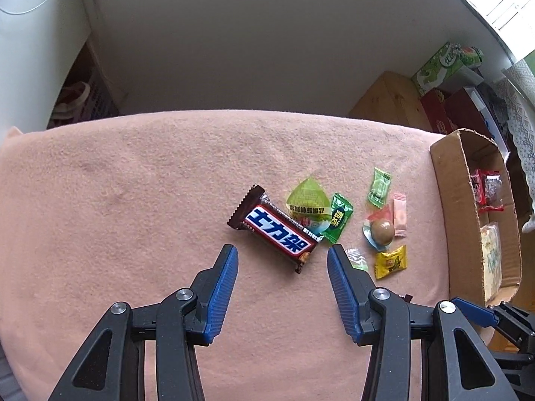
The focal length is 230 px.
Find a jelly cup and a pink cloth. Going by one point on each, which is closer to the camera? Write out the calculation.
Jelly cup: pixel (308, 200), depth ≈ 19.0 cm
Pink cloth: pixel (118, 204), depth ≈ 17.0 cm
Comparison: 17.0 < 19.0
Answer: pink cloth
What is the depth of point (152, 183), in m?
0.184
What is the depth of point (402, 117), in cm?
68.3
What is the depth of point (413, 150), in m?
0.279
